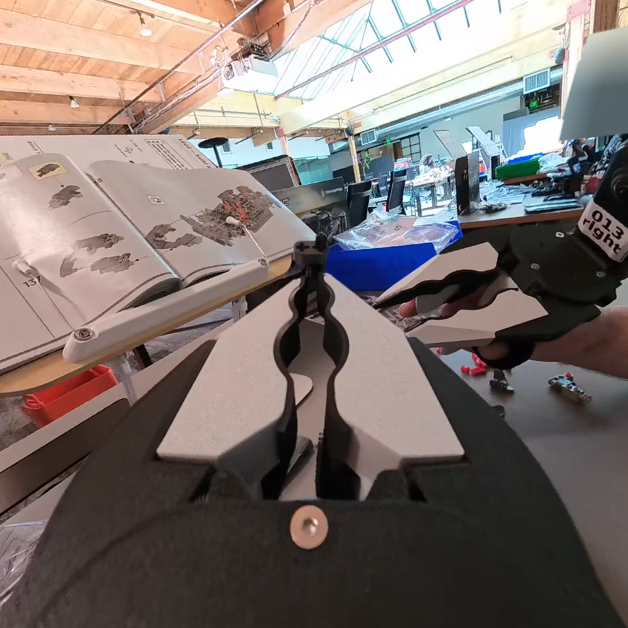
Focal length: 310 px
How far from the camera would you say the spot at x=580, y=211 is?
The depth is 138.0 cm.
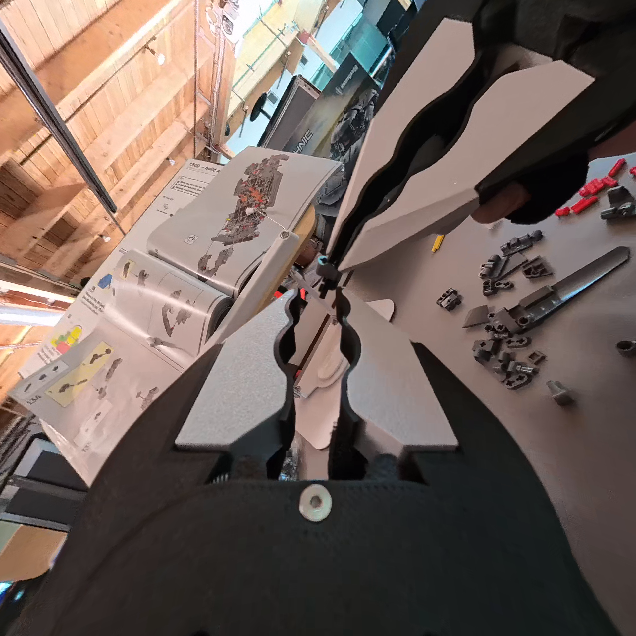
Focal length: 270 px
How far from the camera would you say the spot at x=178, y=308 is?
The depth is 31.7 cm.
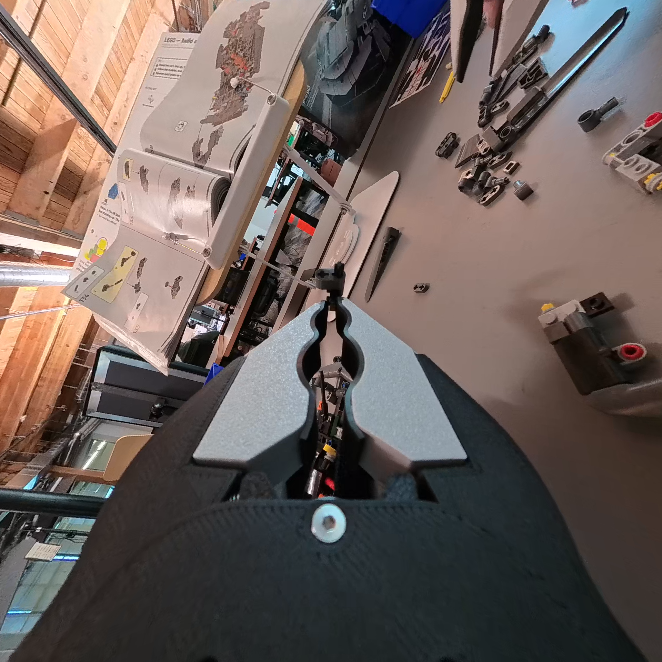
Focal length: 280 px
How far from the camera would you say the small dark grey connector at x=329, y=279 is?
The depth is 13.5 cm.
